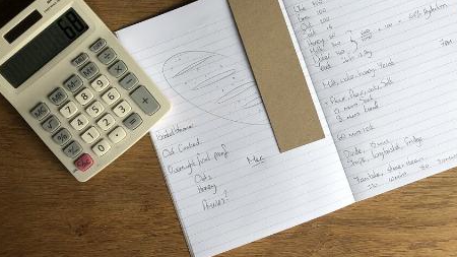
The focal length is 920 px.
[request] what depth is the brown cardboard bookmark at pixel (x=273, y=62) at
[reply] roughly 764 millimetres
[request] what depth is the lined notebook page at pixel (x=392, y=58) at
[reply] roughly 767 millimetres
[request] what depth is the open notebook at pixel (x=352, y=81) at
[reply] roughly 766 millimetres
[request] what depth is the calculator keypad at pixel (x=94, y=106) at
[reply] roughly 743 millimetres
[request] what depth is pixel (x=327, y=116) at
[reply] roughly 767 millimetres
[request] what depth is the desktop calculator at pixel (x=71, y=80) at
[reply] roughly 743 millimetres
